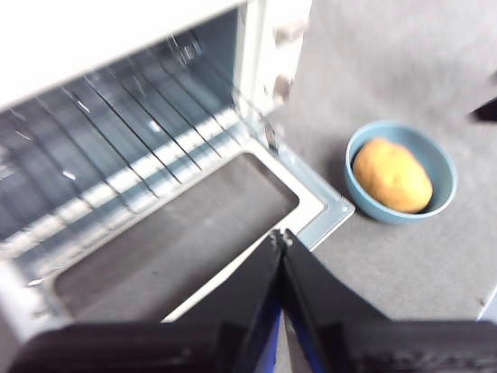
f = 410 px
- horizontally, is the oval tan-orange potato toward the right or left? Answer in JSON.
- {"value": "right"}
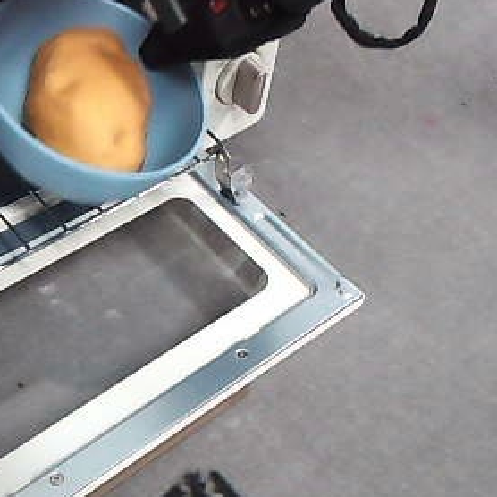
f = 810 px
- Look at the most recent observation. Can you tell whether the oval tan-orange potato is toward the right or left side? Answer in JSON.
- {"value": "left"}
